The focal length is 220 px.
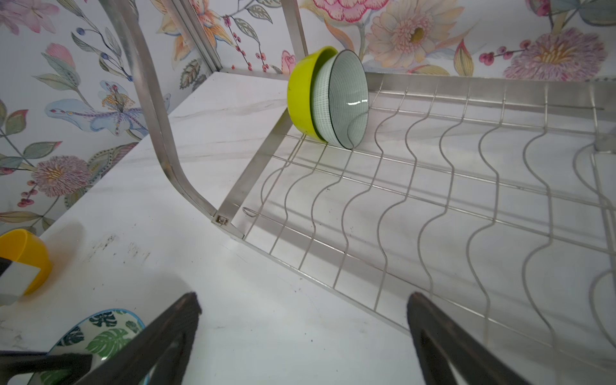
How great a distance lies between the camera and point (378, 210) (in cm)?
26.9

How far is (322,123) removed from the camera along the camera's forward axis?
0.827ft

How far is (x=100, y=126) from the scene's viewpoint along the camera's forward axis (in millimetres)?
503

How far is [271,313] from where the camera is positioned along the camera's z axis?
0.242 metres

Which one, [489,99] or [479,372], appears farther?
[489,99]

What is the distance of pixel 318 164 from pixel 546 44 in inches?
13.21

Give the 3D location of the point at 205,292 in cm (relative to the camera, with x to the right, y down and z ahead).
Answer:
(-12.1, 13.2, 27.5)

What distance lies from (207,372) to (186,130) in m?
0.430

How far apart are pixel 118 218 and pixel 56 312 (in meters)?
0.143

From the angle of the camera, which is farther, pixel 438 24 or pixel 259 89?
pixel 259 89

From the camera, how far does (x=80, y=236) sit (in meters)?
0.390

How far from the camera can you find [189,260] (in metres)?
0.306

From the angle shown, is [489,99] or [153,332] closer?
[153,332]

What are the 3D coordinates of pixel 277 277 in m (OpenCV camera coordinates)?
(-0.028, 0.108, 0.263)

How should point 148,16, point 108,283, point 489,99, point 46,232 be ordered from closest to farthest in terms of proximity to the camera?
1. point 489,99
2. point 108,283
3. point 46,232
4. point 148,16

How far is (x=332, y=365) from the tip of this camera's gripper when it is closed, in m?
0.161

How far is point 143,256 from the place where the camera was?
1.085ft

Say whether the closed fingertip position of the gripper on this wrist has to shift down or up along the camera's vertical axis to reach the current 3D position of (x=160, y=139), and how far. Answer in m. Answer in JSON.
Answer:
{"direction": "up", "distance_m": 0.084}

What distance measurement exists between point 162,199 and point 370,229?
1.170ft

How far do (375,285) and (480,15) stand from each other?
36.7 centimetres

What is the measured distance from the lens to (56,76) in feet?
1.395

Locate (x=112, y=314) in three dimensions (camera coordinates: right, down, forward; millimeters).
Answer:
(-215, 142, 246)

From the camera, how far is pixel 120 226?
0.379 meters

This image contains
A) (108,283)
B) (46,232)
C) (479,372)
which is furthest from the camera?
(46,232)

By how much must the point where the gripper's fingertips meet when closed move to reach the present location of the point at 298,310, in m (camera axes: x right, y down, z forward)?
(-0.001, 0.081, 0.143)

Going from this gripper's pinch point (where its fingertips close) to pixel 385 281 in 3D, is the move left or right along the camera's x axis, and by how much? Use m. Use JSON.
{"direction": "right", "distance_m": 0.093}

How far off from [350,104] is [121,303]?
1.373 ft
